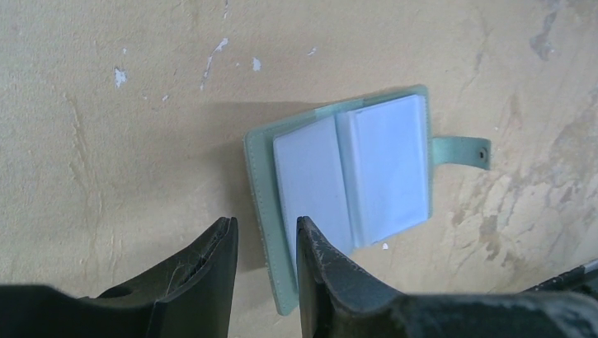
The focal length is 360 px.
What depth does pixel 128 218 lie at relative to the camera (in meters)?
0.179

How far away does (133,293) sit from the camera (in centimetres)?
6.7

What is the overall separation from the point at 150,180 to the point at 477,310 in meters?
0.176

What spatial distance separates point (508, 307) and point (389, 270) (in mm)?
260

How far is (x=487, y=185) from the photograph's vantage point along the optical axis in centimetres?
31.5

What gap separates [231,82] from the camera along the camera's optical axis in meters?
0.192

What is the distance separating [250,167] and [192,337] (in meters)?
0.137

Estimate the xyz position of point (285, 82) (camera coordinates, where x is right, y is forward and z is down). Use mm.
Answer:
(-8, 207, -50)

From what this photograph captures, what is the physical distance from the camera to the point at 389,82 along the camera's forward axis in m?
0.243

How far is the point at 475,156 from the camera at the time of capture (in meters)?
0.251

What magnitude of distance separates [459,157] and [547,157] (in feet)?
0.504

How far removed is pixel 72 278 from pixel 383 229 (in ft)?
0.617

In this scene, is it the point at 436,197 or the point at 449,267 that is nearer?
the point at 436,197

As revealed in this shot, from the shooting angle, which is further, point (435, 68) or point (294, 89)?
point (435, 68)

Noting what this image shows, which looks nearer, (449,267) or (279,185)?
(279,185)

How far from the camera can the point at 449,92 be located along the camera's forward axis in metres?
0.273

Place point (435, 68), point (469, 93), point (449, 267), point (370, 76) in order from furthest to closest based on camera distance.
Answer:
point (449, 267) → point (469, 93) → point (435, 68) → point (370, 76)

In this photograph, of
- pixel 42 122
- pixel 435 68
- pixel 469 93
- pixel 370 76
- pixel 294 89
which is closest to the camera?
pixel 42 122

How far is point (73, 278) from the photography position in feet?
0.565

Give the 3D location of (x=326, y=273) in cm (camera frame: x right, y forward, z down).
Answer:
(0.6, 8.6, 2.5)

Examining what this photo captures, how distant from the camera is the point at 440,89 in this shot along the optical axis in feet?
0.878

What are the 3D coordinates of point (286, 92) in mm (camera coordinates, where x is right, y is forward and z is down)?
(-8, 209, -45)

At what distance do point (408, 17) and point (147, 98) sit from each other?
0.584ft
